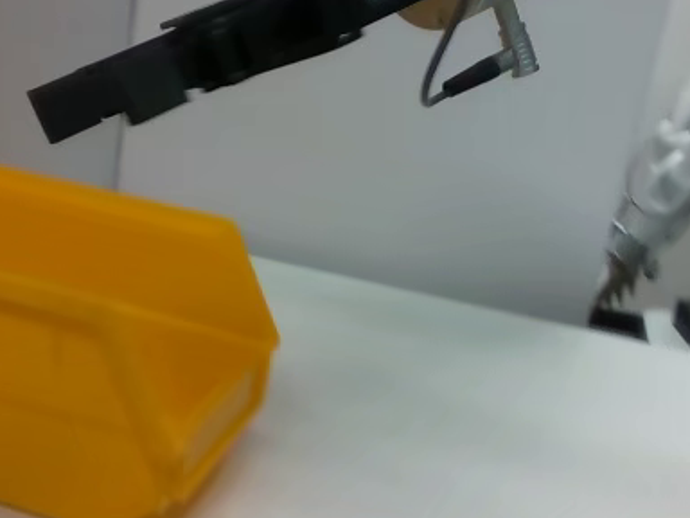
Along the viewing axis, the spot at pixel (389,398) lies beyond the spot at pixel (426,488) by 9.1 cm.
The spot at pixel (394,486) and the spot at pixel (121,392) differ in depth, and the closer of them is the spot at pixel (121,392).
Looking through the camera, the spot at pixel (584,450) is about 64.6 cm away.
The spot at pixel (444,472) lies at roughly 59.6 cm from the camera.
